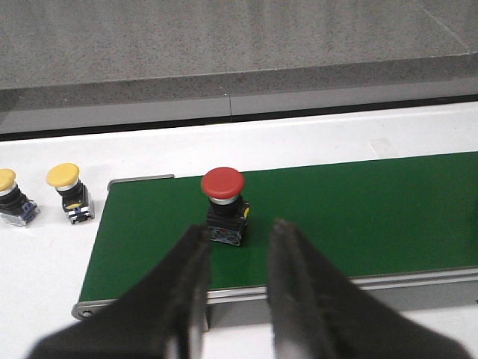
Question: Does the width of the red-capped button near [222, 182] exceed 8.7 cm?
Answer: no

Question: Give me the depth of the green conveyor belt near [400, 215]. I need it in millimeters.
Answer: Somewhere near 374 mm.

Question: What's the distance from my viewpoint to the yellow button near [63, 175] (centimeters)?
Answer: About 43.8 cm from the camera.

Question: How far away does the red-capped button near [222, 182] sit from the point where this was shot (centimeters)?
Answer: 33.4 cm from the camera.

